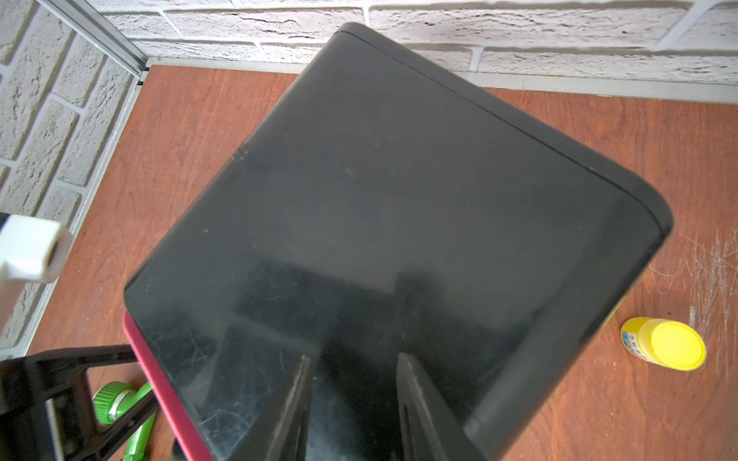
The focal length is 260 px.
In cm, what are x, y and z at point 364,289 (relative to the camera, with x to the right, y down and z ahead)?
(0.3, 2.5, 11.4)

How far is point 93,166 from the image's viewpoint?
47.4cm

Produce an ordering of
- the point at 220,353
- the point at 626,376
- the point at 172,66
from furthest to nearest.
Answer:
the point at 172,66, the point at 626,376, the point at 220,353

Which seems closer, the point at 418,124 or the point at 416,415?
the point at 416,415

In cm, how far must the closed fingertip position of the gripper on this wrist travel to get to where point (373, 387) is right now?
1.1

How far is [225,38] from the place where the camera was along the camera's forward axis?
39.8 centimetres

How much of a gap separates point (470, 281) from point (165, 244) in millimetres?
158

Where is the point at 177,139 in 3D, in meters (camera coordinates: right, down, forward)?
(-0.286, -0.130, 0.408)

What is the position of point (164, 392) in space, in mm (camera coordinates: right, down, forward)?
(-90, 71, 120)

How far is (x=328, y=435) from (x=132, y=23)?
61.2cm

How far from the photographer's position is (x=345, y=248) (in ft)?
0.398

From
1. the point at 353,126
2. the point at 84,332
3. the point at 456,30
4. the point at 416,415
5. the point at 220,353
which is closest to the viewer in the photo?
the point at 416,415

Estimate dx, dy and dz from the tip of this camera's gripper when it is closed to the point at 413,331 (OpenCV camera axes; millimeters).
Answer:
(21, -12, 10)

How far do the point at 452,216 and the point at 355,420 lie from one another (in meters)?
0.087

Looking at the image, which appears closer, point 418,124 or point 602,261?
point 602,261

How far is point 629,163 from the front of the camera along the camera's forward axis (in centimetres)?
26.3

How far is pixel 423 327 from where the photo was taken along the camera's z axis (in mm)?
105

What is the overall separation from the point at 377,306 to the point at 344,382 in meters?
0.031

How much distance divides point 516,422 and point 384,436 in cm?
4.6

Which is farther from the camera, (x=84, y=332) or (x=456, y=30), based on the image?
(x=84, y=332)

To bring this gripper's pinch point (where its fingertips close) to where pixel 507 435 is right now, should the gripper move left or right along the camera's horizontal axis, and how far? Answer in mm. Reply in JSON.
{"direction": "right", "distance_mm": 51}

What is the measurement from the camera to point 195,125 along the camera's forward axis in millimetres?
407

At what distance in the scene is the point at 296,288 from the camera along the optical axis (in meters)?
0.120

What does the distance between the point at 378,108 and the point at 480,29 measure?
0.791ft

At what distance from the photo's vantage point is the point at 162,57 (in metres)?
0.476

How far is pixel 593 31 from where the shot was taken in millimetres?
258

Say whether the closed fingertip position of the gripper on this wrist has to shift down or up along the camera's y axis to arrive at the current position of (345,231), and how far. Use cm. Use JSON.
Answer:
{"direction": "up", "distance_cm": 4.9}
